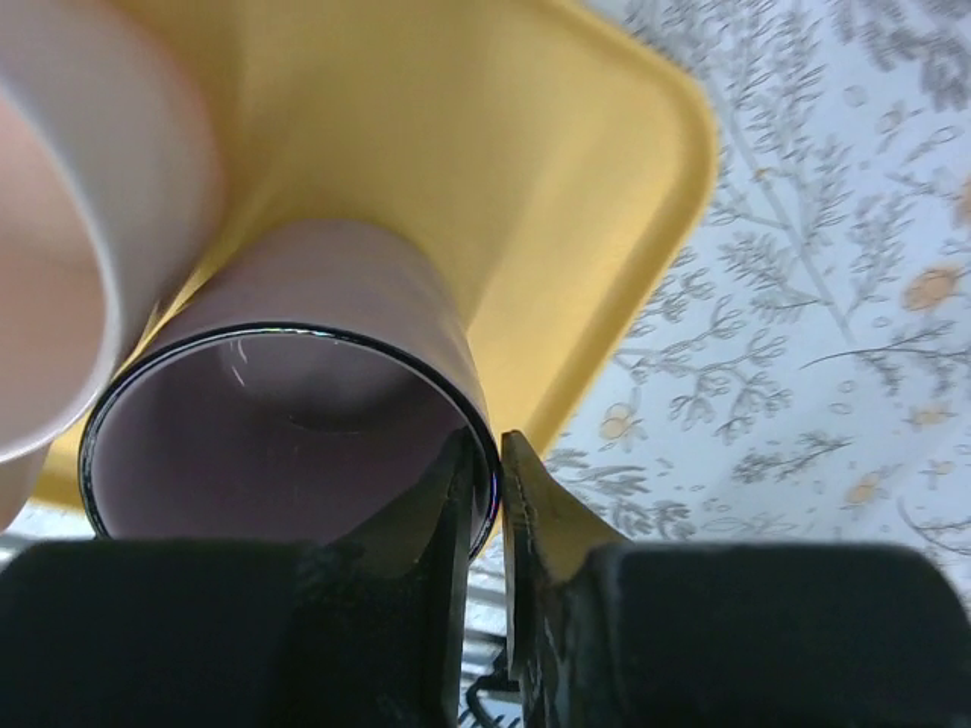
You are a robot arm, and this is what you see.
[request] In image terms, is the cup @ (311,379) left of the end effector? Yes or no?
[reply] Yes.
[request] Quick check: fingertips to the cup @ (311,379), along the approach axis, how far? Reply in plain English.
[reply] To be level with the cup @ (311,379), the gripper must still advance 4.0 cm.
